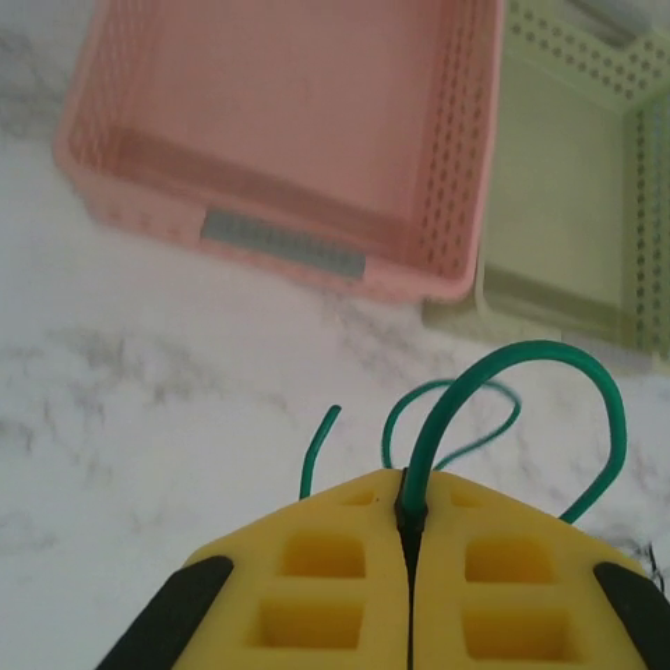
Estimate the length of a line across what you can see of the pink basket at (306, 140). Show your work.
Physical span ~ 22.1 cm
Opposite edges: (61, 124), (490, 153)
Apparent span = sqrt((490 - 61)**2 + (153 - 124)**2) = 430 px
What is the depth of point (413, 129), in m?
0.403
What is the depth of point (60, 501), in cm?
27.1
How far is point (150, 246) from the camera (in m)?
0.312
